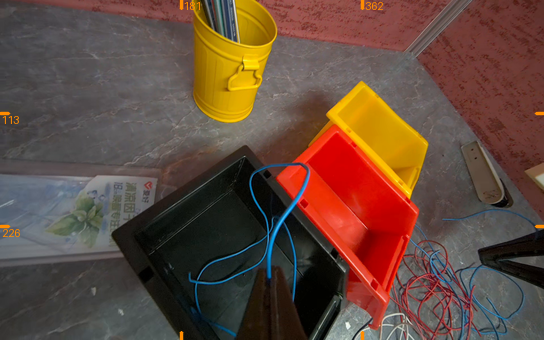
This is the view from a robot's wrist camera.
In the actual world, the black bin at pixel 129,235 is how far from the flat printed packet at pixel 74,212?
106mm
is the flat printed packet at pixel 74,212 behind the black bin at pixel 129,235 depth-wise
yes
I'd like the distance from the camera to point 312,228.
172mm
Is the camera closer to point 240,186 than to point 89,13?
yes
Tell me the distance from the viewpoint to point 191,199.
160mm
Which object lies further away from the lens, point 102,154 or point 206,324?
point 102,154
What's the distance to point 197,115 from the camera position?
274mm
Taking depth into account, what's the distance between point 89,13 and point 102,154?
233mm
